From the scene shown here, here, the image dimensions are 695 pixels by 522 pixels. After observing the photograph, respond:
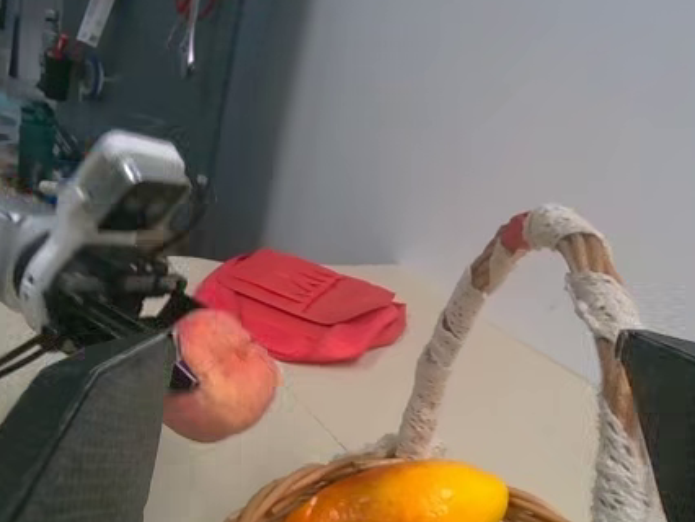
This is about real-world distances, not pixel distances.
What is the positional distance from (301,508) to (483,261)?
0.445 ft

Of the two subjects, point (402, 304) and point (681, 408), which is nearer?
point (681, 408)

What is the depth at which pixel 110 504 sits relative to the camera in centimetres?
7.4

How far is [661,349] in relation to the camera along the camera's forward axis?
89mm

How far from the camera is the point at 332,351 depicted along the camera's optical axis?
0.668 m

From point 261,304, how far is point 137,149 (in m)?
0.447

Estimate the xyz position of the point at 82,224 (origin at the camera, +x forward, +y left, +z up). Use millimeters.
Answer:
(306, 124, 17)

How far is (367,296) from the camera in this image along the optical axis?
82.4 cm

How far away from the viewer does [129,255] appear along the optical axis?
32.6 cm

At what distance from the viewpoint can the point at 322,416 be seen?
550 mm

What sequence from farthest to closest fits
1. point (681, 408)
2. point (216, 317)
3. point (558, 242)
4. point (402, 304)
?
point (402, 304), point (216, 317), point (558, 242), point (681, 408)

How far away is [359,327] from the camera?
73.1cm

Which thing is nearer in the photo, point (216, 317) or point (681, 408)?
point (681, 408)

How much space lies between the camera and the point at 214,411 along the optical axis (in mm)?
277

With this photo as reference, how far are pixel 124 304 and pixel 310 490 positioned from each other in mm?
130

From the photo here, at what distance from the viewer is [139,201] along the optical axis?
29.7 cm

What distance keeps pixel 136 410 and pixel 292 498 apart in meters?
0.229

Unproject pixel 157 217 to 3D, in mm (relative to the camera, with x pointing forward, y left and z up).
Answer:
(314, 91, 20)

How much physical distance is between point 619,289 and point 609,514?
0.059 meters

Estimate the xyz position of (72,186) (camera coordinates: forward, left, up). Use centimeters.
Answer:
(30.9, 12.9, 3.5)

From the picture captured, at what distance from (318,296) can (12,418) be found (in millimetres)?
728

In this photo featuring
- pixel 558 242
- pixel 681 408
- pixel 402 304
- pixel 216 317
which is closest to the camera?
pixel 681 408
